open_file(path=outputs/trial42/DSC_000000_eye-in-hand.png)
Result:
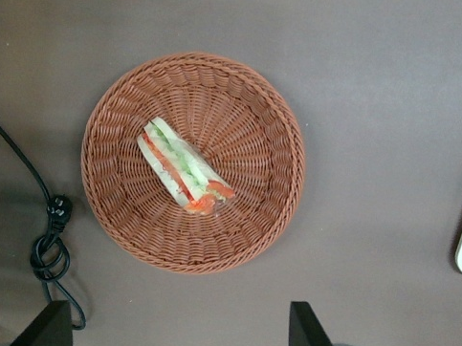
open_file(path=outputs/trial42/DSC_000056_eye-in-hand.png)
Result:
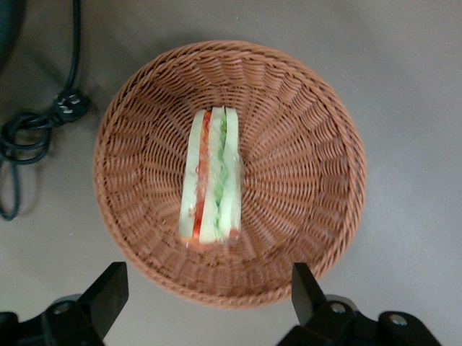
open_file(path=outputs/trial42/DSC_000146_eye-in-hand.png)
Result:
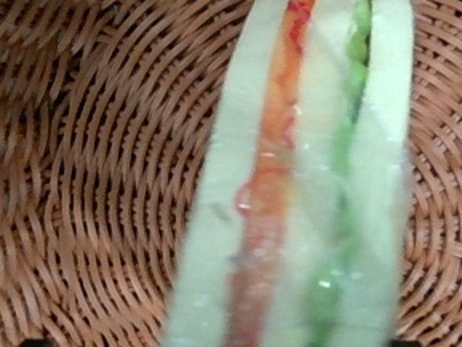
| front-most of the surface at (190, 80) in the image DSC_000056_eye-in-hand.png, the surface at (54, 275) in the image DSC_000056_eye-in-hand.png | The surface at (190, 80) in the image DSC_000056_eye-in-hand.png |
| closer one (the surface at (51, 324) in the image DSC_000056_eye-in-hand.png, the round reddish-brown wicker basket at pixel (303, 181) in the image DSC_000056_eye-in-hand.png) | The surface at (51, 324) in the image DSC_000056_eye-in-hand.png |
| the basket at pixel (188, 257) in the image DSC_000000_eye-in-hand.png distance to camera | 522 mm |
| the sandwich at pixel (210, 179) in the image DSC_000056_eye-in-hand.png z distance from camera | 288 mm |
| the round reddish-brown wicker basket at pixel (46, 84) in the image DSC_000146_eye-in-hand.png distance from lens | 222 mm |
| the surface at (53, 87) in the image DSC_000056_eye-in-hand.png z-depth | 353 mm |
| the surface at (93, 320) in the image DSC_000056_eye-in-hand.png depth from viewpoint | 111 mm |
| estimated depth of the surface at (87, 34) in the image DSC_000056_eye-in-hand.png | 334 mm |
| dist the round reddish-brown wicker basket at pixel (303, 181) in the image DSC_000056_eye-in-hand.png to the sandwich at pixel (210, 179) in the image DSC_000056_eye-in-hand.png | 112 mm |
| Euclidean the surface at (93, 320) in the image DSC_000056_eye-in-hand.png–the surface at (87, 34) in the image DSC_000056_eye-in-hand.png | 341 mm |
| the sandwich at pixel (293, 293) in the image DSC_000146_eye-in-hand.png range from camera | 163 mm |
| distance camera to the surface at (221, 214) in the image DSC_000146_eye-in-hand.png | 171 mm |
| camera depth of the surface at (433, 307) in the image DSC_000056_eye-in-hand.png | 350 mm |
